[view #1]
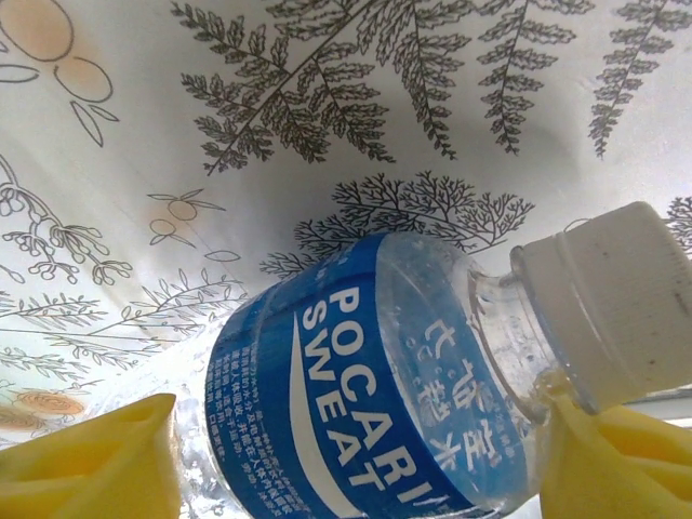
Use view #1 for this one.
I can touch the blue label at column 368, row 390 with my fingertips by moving 1 millimeter to the right, 22 millimeters up and 16 millimeters back.
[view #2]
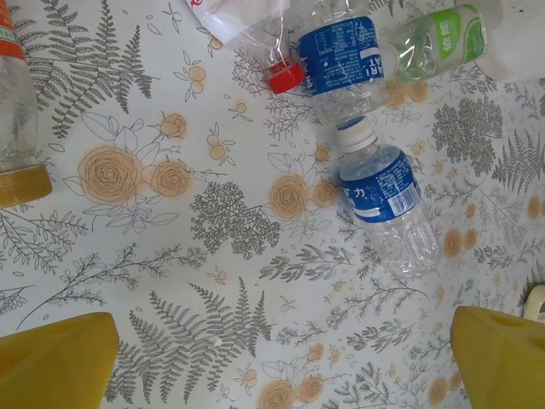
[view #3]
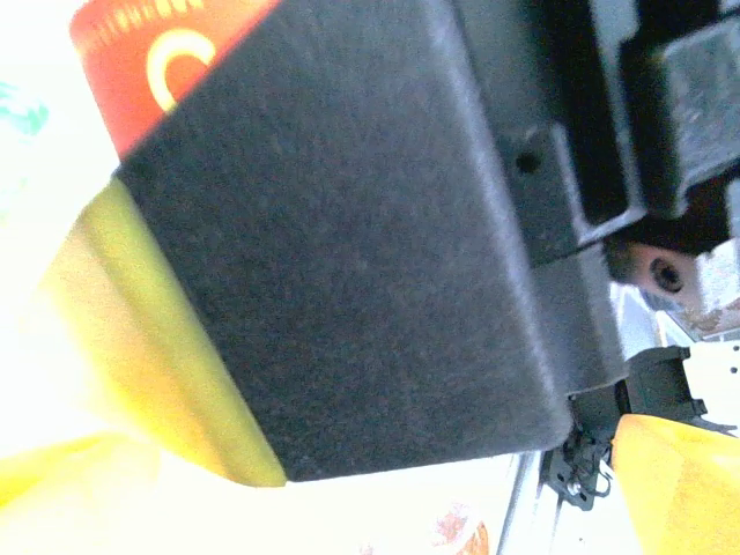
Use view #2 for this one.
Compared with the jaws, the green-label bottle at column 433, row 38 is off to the right.
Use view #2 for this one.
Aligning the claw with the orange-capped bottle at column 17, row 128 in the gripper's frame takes 141 millimeters to the left and 32 millimeters up.
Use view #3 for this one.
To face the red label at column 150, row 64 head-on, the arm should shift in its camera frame up.
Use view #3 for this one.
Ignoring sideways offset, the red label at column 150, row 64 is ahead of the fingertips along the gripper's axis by 7 millimeters.
